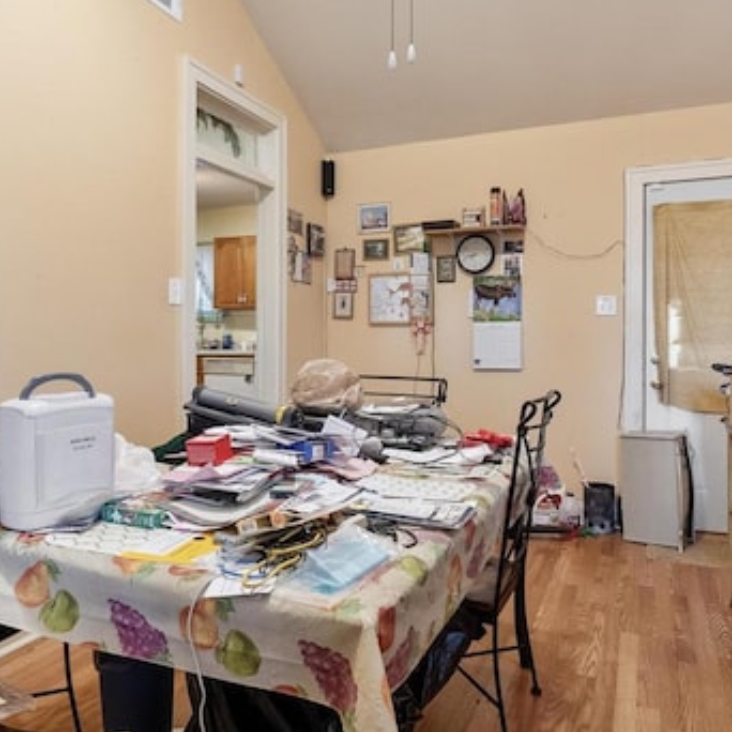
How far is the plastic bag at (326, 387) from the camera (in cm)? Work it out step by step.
Endpoints: (291, 386), (361, 386)
True span ≈ 23.7 cm
Span in the image = 361 - 291 = 70 px
Focal length ≈ 640 px
Depth = focal length * true span / span in the image = 640 * 23.7 / 70 = 216.7 cm
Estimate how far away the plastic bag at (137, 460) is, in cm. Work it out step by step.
Endpoints: (118, 433), (118, 492)
True span ≈ 13.7 cm
Span in the image = 492 - 433 = 59 px
Depth = focal length * true span / span in the image = 640 * 13.7 / 59 = 148.6 cm
